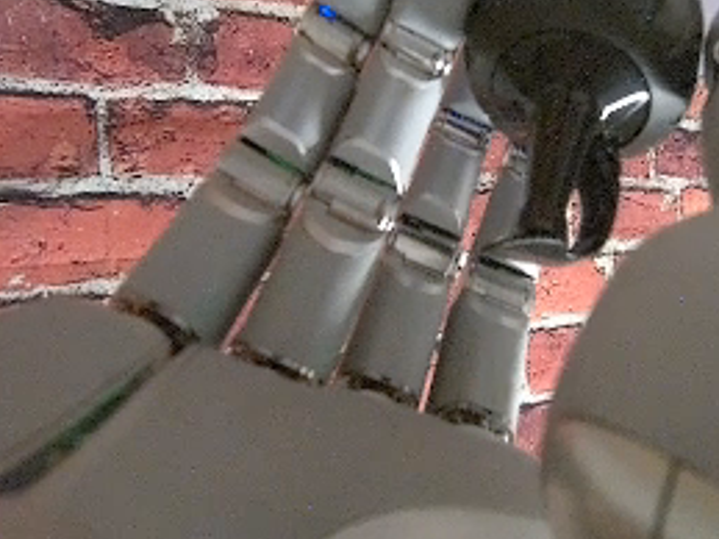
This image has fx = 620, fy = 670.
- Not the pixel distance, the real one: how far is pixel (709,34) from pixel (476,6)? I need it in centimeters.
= 4.2
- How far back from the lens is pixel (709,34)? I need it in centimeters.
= 9.8
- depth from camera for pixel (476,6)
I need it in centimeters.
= 11.1
